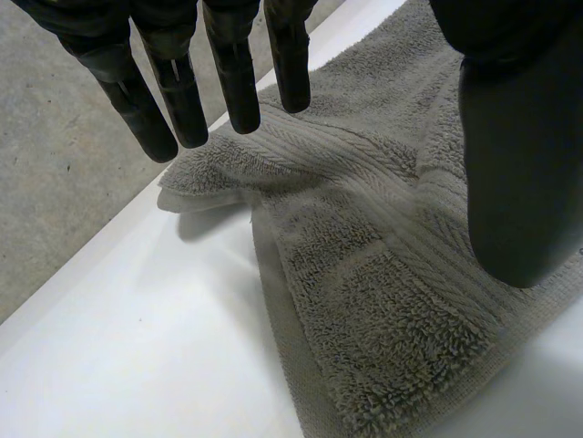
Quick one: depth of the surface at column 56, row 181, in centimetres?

About 54.5 centimetres.

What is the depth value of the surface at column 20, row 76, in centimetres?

About 49.8 centimetres.

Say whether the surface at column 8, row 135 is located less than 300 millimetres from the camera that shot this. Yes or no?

No.

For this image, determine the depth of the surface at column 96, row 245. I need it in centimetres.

About 52.7 centimetres.

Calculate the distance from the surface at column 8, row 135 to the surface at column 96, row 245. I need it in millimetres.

About 195 millimetres.

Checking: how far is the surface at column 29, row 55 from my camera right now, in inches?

About 19.6 inches.

